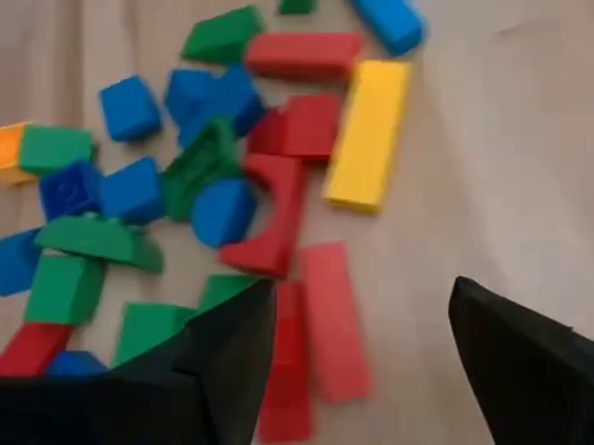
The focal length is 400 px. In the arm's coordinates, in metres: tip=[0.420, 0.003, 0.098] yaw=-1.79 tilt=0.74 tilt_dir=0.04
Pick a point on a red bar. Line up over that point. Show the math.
Red bar: pixel (335, 323)
Spot straight below the gripper: (397, 328)
Error right in the image ~ -0.029 m
Error up in the image ~ 0.003 m
Image right, in the arm's axes = (cos(yaw), sin(yaw)) = (cos(-1.79), sin(-1.79)) = (-0.217, -0.976)
Image up, in the arm's axes = (-sin(yaw), cos(yaw)) = (0.976, -0.217)
Move = error right * image right + error up * image up = -0.029 * (-0.217, -0.976) + 0.003 * (0.976, -0.217) = (0.009, 0.028) m
New position = tip + move = (0.420, 0.003) + (0.009, 0.028) = (0.429, 0.031) m
Distance to move = sqrt(0.009**2 + 0.028**2) = 0.029 m
Lined up to begin with (within 0.02 m)? 0.029 >= 0.02, so no
